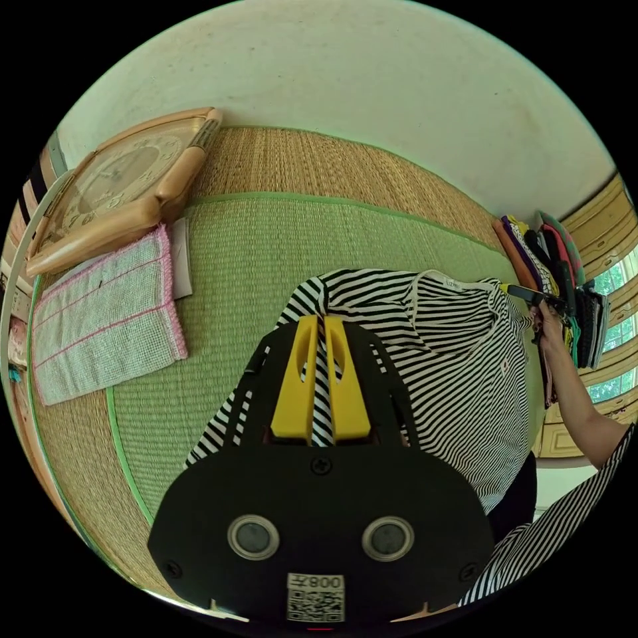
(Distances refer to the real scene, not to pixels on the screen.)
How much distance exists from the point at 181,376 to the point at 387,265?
1.149 ft

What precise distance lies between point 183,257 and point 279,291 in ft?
0.47

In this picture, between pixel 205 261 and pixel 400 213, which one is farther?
pixel 400 213

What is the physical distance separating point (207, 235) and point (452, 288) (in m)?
0.47

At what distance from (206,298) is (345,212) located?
0.28 m

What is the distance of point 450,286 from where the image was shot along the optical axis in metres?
0.34

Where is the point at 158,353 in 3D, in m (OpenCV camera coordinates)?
(-0.187, 0.035, 0.166)

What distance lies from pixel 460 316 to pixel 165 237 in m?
0.54

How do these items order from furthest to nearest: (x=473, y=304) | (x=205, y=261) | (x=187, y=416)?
(x=473, y=304)
(x=205, y=261)
(x=187, y=416)

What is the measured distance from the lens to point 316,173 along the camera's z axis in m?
0.32

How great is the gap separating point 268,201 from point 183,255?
164 millimetres

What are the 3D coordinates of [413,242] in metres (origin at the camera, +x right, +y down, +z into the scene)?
(0.197, -0.171, 0.349)

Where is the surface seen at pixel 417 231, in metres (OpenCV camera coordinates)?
(0.224, -0.211, 0.367)

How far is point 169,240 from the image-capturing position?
0.629ft

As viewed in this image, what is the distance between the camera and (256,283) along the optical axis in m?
0.23

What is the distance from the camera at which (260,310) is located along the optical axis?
0.751 ft

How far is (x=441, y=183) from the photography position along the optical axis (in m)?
0.53

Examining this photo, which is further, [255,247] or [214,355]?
[255,247]

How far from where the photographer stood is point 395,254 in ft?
1.06

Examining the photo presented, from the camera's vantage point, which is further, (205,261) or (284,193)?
(284,193)

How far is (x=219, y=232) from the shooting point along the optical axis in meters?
0.24

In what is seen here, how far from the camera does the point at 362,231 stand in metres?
0.31

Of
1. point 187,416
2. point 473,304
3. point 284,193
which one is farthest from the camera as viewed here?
point 473,304
